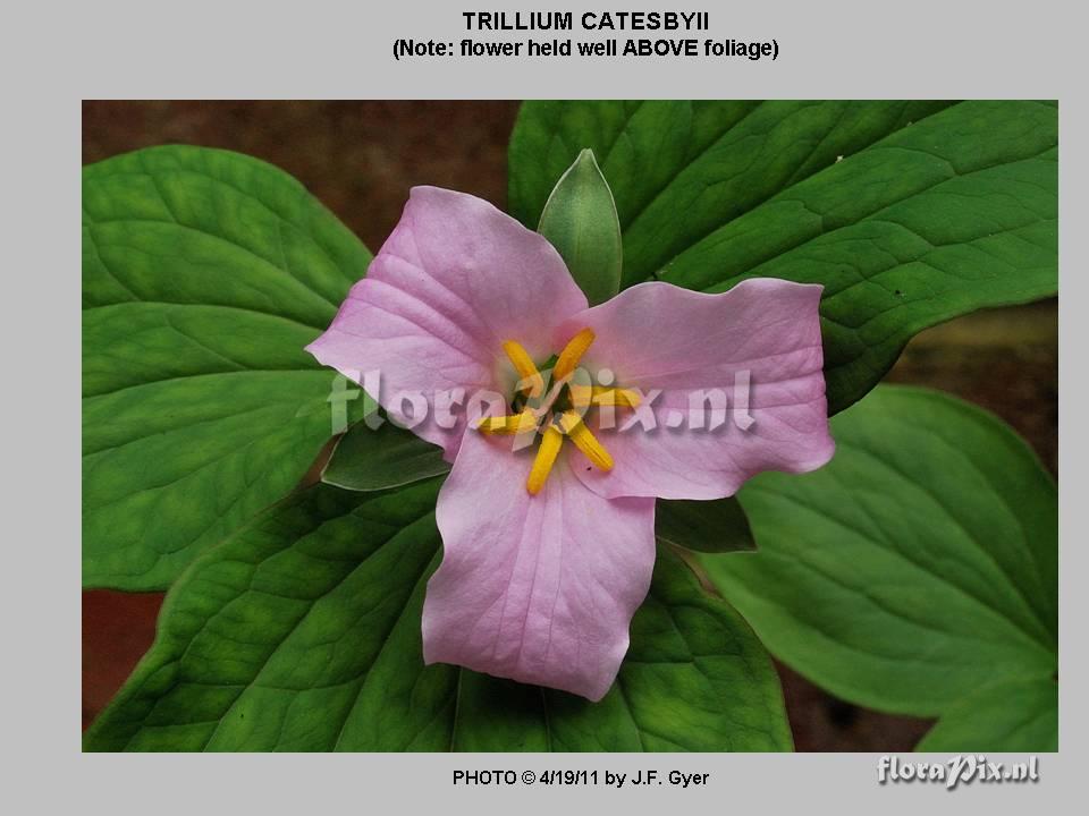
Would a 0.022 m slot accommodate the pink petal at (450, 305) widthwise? no
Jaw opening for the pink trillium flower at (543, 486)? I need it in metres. 0.071
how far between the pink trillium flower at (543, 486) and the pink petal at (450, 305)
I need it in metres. 0.030
